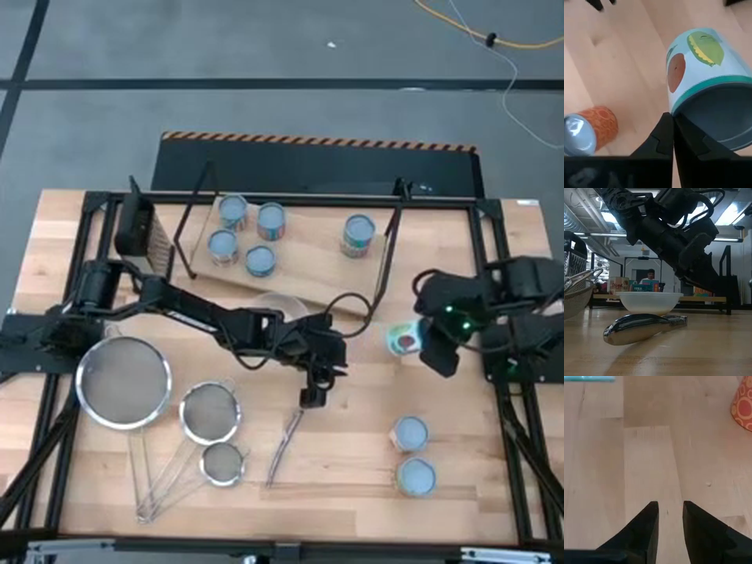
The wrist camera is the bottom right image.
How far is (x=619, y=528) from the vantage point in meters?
0.15

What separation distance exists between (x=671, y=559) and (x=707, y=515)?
69 millimetres

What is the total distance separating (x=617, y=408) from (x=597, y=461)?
0.07 m

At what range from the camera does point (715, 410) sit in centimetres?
21.9

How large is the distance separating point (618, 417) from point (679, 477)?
92mm

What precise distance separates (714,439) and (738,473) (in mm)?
42

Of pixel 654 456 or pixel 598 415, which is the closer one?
pixel 654 456

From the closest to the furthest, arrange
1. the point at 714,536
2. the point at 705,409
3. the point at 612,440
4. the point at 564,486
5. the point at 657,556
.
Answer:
the point at 714,536, the point at 657,556, the point at 564,486, the point at 612,440, the point at 705,409

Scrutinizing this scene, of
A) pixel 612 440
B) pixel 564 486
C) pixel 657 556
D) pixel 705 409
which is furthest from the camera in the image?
pixel 705 409

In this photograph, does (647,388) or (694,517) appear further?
(647,388)

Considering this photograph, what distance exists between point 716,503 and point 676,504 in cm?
3.3

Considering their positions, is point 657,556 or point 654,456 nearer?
point 657,556

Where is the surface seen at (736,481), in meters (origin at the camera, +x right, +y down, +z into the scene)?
(0.068, 0.010, 0.175)

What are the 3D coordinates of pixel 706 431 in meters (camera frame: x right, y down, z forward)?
(0.048, -0.039, 0.203)

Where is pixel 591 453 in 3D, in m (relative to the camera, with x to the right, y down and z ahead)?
(-0.062, -0.015, 0.183)

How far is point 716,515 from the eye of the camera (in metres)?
0.16

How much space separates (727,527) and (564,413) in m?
0.20

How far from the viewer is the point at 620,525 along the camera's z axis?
5.91 inches

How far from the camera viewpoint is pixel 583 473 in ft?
0.56

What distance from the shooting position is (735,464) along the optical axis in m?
0.18

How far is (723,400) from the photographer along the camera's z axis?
0.748 feet

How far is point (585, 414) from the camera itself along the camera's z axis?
0.21m

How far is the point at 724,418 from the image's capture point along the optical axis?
0.699 feet
